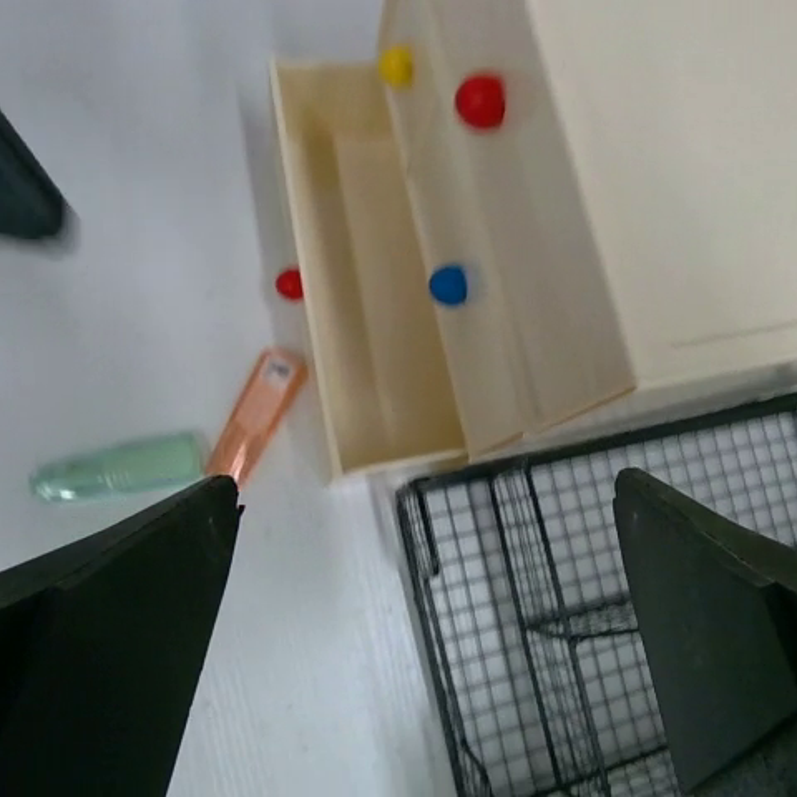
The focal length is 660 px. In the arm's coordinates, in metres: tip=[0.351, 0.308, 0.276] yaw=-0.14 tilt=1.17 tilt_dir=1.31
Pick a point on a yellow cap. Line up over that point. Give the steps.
Yellow cap: at (396, 62)
Where the gripper would land: (328, 550)
Error right in the image ≈ 0.010 m
Error up in the image ≈ 0.216 m
Image right, in the arm's axes = (cos(yaw), sin(yaw)) = (cos(-0.14), sin(-0.14)) = (0.990, -0.140)
Image up, in the arm's axes = (-sin(yaw), cos(yaw)) = (0.140, 0.990)
Move = error right * image right + error up * image up = 0.010 * (0.990, -0.140) + 0.216 * (0.140, 0.990) = (0.040, 0.212) m
Target = tip + move = (0.351, 0.308) + (0.040, 0.212) = (0.391, 0.520) m
Length of the move = sqrt(0.040^2 + 0.212^2) = 0.216 m
Lined up already (within 0.02 m)? 0.216 >= 0.02, so no
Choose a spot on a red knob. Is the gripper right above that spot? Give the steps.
Red knob: at (480, 95)
Where the gripper would land: (328, 550)
Error right in the image ≈ 0.025 m
Error up in the image ≈ 0.135 m
Image right, in the arm's axes = (cos(yaw), sin(yaw)) = (cos(-0.14), sin(-0.14)) = (0.990, -0.140)
Image up, in the arm's axes = (-sin(yaw), cos(yaw)) = (0.140, 0.990)
Move = error right * image right + error up * image up = 0.025 * (0.990, -0.140) + 0.135 * (0.140, 0.990) = (0.044, 0.130) m
Target = tip + move = (0.351, 0.308) + (0.044, 0.130) = (0.395, 0.438) m
Length of the move = sqrt(0.044^2 + 0.130^2) = 0.137 m
Lined up (within 0.02 m)? 0.137 >= 0.02, so no
